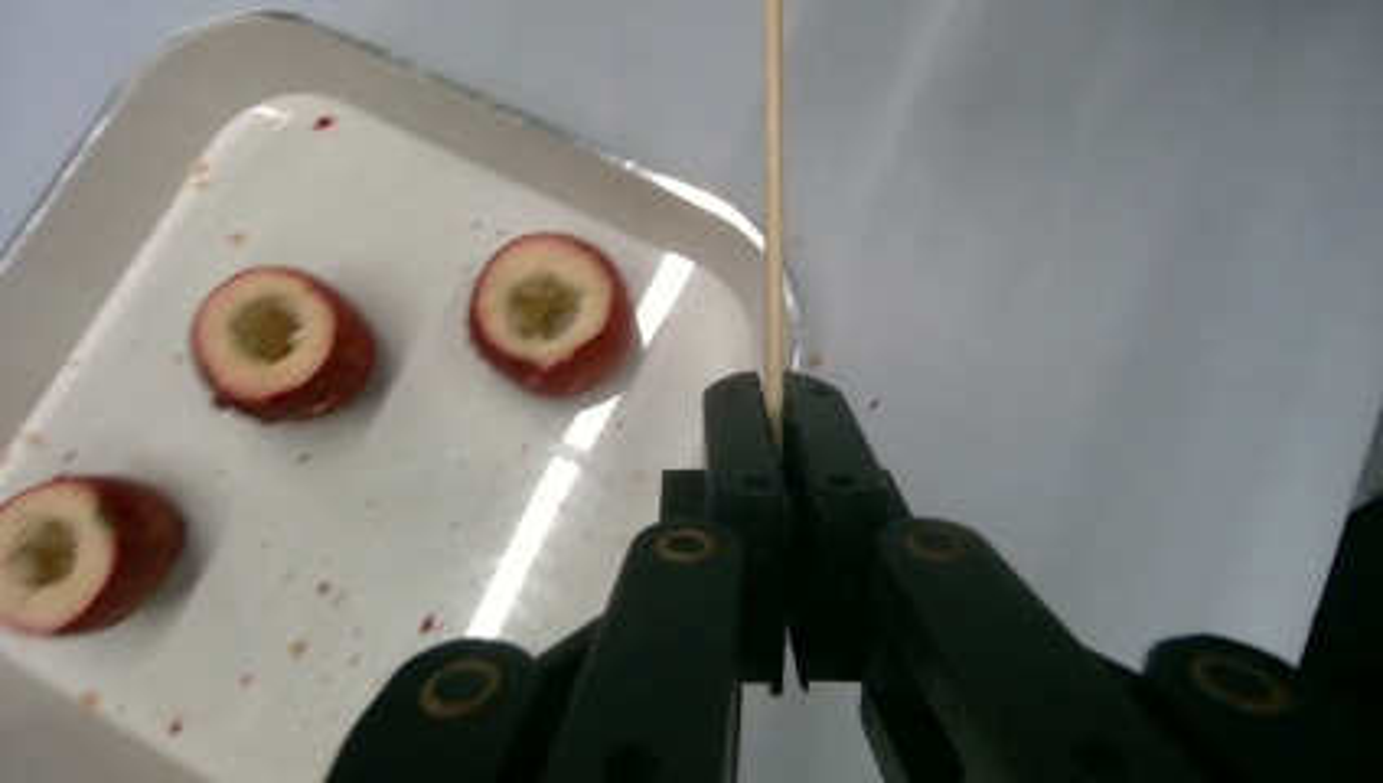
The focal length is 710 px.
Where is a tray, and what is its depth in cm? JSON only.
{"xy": [419, 520], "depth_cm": 14.3}
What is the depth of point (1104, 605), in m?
0.137
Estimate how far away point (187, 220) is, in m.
0.156
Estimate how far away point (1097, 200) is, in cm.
15.2
